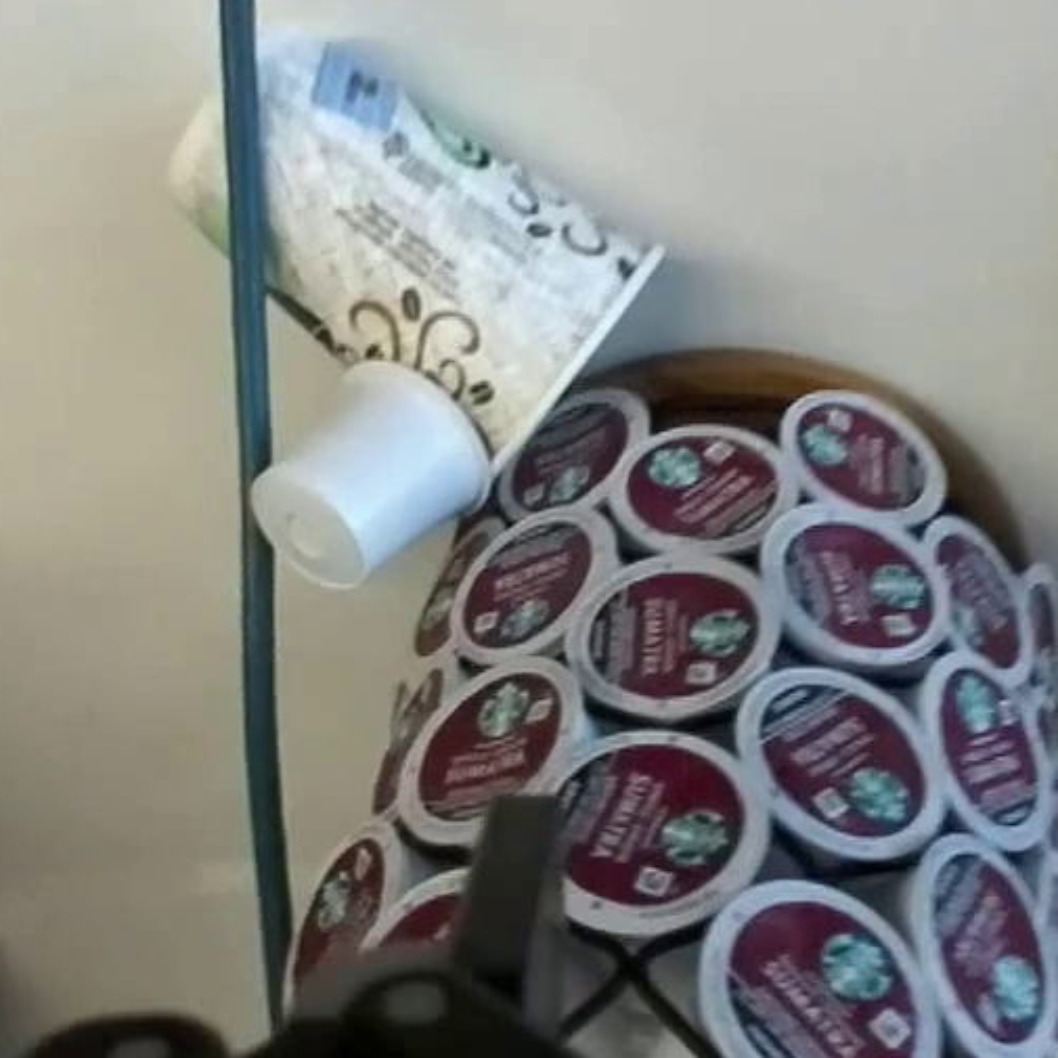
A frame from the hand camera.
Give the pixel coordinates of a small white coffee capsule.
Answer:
(369, 474)
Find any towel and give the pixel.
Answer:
not found
